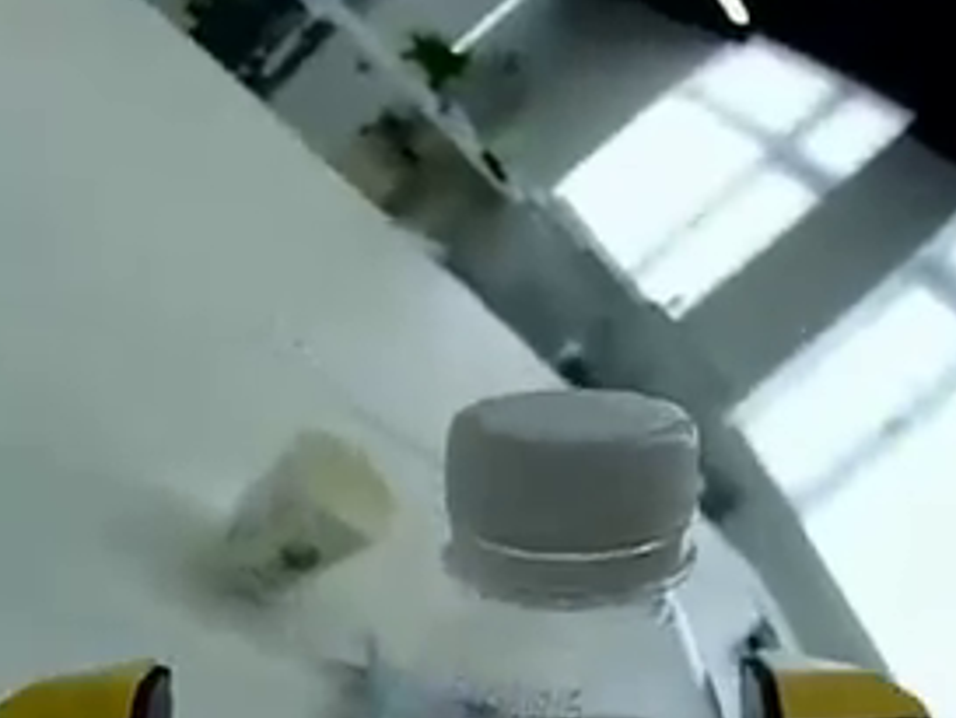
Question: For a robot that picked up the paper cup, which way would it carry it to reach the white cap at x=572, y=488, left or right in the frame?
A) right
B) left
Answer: A

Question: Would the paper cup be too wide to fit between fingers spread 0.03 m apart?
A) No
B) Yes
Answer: B

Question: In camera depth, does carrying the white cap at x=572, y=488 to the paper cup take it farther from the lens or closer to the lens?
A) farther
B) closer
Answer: A

